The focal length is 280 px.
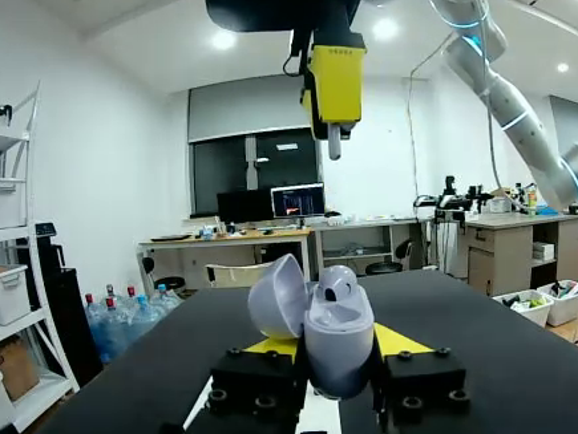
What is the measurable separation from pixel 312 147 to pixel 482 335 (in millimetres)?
2879

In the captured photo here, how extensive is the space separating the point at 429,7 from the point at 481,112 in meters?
1.59

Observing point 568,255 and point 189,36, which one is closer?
point 568,255

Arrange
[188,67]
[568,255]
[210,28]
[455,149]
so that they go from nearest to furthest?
[568,255] → [210,28] → [188,67] → [455,149]

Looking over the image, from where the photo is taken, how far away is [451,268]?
225.2cm

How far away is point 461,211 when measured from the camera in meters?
1.75

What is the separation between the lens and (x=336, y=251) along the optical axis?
2.75 m

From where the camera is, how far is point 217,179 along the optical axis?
3202 millimetres

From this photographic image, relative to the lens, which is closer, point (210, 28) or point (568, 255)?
point (568, 255)

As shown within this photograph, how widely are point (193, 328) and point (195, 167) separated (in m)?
3.02

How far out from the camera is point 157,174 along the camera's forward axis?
112.91 inches

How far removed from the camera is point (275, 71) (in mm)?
2793

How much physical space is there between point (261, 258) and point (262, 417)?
257.1 cm

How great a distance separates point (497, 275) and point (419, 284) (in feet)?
4.35

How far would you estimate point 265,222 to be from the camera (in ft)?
9.12

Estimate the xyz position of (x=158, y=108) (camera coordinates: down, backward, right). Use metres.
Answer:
(-1.249, -2.859, -1.570)

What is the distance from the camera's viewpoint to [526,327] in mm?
285

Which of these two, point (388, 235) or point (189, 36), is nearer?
point (189, 36)

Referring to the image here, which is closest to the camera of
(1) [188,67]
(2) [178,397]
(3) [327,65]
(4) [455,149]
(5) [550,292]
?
(3) [327,65]

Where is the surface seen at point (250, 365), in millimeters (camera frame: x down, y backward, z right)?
(47, -79, -14)

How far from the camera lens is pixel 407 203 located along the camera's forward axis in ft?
9.14

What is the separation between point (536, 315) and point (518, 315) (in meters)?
1.30

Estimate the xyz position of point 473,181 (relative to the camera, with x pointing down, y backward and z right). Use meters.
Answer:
(-0.414, -2.595, 2.022)
